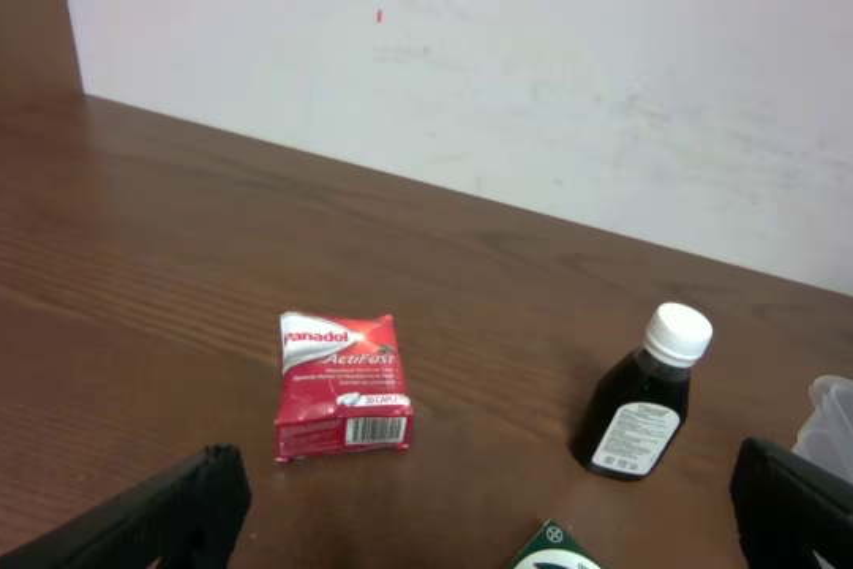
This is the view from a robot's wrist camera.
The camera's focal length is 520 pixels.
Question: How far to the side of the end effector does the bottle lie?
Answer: 0.086 m right

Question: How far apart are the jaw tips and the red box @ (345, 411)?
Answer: 0.186 m

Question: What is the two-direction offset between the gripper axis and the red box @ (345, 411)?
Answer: 0.068 m left / 0.103 m down

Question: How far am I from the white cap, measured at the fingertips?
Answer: 0.189 m

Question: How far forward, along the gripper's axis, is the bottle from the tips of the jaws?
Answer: 0.148 m

